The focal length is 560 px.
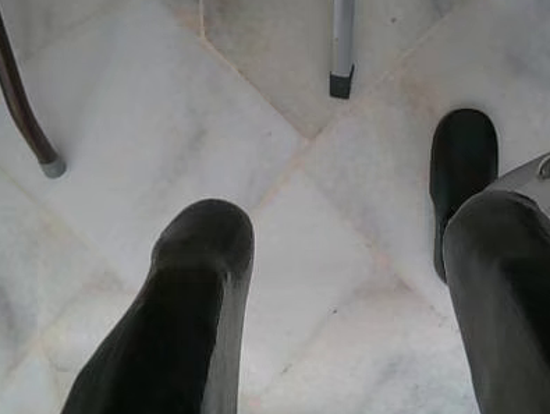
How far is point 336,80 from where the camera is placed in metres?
0.580

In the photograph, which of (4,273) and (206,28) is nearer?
(206,28)

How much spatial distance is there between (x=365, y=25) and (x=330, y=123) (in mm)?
107

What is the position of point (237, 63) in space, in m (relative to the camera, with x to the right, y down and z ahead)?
(-0.039, -0.155, 0.609)

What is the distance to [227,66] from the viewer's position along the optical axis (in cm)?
61.1

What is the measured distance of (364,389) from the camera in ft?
2.114

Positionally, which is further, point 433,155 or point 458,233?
point 433,155

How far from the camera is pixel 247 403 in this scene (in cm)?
67.5

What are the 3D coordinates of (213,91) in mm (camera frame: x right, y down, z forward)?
(-66, -127, 618)

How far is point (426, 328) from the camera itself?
618 mm

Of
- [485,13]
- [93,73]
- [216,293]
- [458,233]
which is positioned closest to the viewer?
[216,293]

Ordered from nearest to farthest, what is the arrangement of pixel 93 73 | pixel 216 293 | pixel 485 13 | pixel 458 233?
pixel 216 293 < pixel 458 233 < pixel 485 13 < pixel 93 73

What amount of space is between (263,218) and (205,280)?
55.8 centimetres

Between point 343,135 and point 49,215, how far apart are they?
36.0 cm

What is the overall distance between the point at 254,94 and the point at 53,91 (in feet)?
0.766

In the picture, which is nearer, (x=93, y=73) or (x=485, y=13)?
(x=485, y=13)

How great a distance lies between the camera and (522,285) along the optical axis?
0.072m

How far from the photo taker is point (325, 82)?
596 millimetres

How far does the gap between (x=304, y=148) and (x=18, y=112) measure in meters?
0.295

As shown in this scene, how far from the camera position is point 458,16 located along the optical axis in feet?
1.851

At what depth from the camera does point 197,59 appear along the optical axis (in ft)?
2.020

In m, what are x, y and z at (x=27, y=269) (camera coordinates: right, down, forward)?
(-0.300, 0.076, 0.698)

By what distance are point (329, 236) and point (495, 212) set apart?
53.4 centimetres
